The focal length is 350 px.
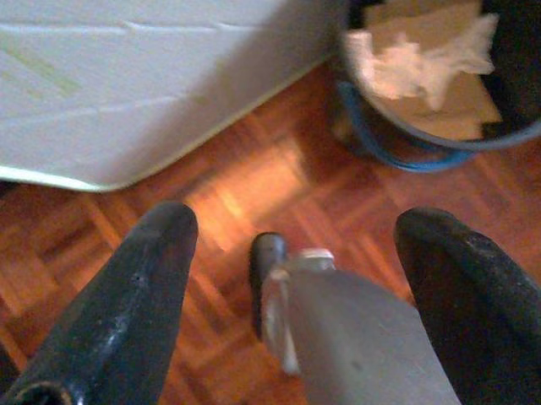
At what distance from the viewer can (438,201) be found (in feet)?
2.08

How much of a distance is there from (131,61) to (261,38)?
0.16 m

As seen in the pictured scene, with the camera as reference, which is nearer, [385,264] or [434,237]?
[434,237]

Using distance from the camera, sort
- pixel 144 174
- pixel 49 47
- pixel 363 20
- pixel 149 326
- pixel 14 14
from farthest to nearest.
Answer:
1. pixel 144 174
2. pixel 363 20
3. pixel 49 47
4. pixel 14 14
5. pixel 149 326

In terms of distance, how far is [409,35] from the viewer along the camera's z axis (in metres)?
0.48

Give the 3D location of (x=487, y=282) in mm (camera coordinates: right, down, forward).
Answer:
(41, 15, 64)

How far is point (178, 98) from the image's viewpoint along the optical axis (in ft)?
1.38

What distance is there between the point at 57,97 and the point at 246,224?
0.39m

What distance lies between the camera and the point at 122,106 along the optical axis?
374mm

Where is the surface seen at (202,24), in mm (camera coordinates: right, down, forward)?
(-64, -171, 323)

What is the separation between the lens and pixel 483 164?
635 millimetres

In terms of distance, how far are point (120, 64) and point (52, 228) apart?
432 mm

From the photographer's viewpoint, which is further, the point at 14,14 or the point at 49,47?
the point at 49,47

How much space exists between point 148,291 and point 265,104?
604mm

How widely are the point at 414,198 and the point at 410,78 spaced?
0.24m

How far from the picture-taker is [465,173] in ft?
2.07

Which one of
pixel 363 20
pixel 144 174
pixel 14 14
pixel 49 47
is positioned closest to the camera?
pixel 14 14

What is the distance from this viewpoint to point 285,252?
618 mm

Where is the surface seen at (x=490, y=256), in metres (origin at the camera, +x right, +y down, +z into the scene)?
(0.045, 0.011, 0.068)

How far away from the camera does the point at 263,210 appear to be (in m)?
0.63

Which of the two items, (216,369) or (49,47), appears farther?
(216,369)

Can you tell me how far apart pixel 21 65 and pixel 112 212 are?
1.316ft

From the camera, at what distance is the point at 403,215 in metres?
0.10
